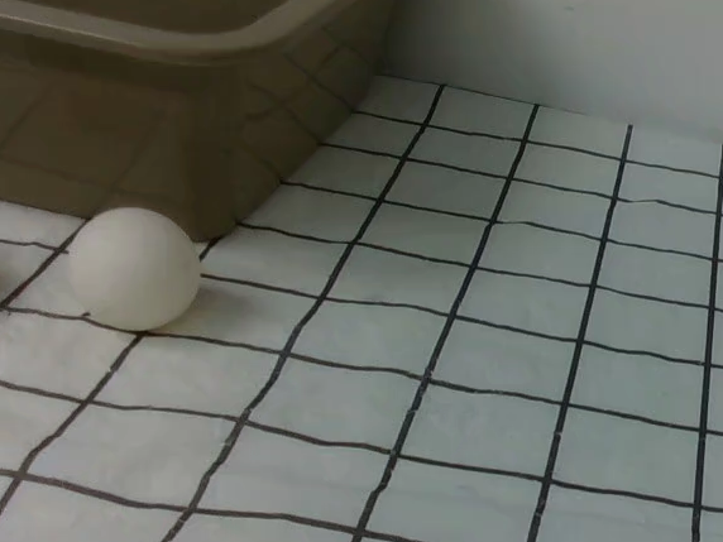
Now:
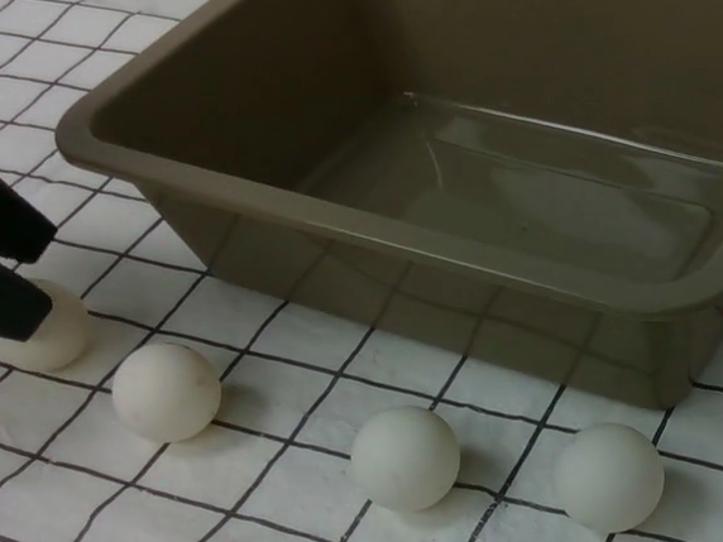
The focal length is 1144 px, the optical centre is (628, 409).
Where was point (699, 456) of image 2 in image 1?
[245, 278]
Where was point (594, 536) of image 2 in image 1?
[117, 337]
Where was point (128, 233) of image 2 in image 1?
out of view
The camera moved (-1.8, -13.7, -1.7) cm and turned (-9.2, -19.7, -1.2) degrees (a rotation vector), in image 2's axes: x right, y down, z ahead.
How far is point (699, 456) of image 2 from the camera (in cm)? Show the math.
In image 1: (245, 278)
Lens distortion: small
Without the rotation = (245, 278) rotated by (9.2, 19.7, 1.2) degrees = (652, 93)
Disparity in y = 93 - 456 = -363 px
Pixels from centre = 93 - 409 = -316 px
Depth = (focal length * move down - pixels from centre * move ahead) / disparity = (1144 * (-13.7) - (-316) * (-1.7)) / (-363) = (-15672.8 - 537.2) / (-363) = -16210 / (-363) = 44.7 cm
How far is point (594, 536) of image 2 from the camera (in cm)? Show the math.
In image 1: (117, 337)
Lens distortion: small
Without the rotation = (117, 337) rotated by (9.2, 19.7, 1.2) degrees = (538, 156)
Disparity in y = 156 - 536 = -380 px
Pixels from centre = 156 - 409 = -253 px
Depth = (focal length * move down - pixels from centre * move ahead) / disparity = (1144 * (-13.7) - (-253) * (-1.7)) / (-380) = (-15672.8 - 430.1) / (-380) = -16102.9 / (-380) = 42.4 cm
